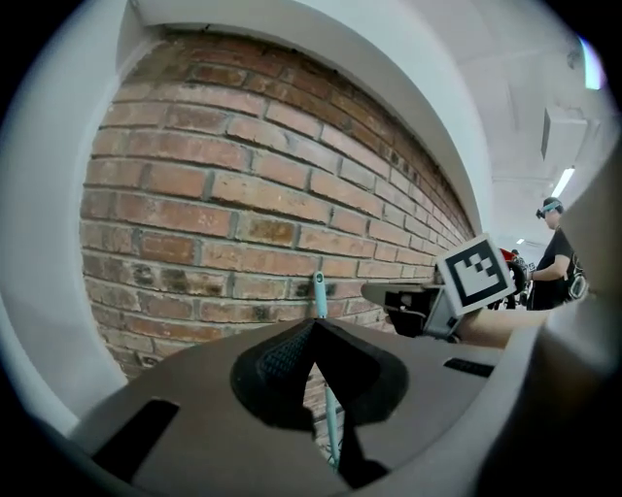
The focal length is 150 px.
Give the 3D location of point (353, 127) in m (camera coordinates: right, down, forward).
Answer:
(0.100, -0.294, 0.294)

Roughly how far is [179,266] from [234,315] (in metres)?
0.14

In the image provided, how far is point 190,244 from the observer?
205 mm

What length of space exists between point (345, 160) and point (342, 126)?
0.09 m

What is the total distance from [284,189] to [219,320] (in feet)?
0.95

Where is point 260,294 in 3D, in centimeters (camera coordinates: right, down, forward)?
(-10.3, 9.5, 27.8)

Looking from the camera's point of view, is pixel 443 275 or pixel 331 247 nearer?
pixel 443 275

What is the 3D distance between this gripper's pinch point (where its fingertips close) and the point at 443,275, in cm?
12.6

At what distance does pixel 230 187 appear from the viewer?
219 mm

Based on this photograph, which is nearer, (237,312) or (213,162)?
(213,162)

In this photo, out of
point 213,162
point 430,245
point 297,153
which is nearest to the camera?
point 213,162

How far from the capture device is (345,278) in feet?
1.21

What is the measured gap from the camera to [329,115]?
0.863 feet

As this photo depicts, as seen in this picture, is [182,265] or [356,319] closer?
[182,265]

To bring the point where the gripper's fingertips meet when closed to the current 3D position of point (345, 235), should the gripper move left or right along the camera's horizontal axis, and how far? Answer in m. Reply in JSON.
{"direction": "right", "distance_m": 0.070}

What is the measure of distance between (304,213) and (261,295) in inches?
7.37

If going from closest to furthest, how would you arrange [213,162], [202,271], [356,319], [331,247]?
1. [213,162]
2. [202,271]
3. [331,247]
4. [356,319]

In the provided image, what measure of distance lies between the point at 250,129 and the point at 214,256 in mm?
236

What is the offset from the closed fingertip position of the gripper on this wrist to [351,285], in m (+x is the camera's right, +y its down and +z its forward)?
(0.098, 0.051, 0.275)

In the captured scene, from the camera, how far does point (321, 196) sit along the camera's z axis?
0.30m

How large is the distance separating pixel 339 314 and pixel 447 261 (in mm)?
330

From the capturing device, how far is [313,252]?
31.3 cm

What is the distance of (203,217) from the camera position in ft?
0.69

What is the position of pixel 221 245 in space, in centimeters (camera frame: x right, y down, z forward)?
(-15.7, -0.4, 23.0)

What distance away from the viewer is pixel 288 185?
262 mm

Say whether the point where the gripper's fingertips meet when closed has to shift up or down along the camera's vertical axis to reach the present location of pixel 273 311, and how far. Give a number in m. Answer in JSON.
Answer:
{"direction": "down", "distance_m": 0.085}

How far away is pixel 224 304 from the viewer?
24.9 centimetres
